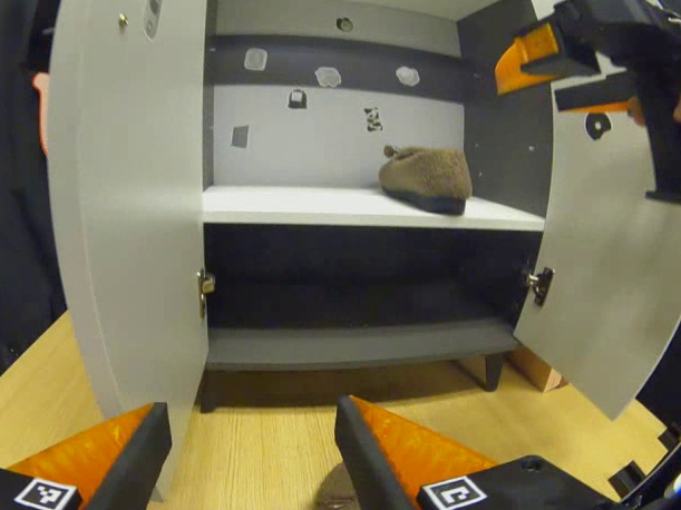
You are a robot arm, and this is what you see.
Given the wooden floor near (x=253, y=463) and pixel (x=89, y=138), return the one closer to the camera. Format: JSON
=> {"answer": "pixel (x=89, y=138)"}
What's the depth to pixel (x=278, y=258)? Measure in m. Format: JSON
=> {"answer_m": 0.660}
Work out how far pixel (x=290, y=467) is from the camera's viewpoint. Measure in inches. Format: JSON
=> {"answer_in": 14.8}
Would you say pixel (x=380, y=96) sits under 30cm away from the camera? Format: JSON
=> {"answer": false}
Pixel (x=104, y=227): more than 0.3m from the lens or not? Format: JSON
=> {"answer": false}
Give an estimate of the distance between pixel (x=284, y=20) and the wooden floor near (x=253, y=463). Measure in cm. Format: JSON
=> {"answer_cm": 84.9}
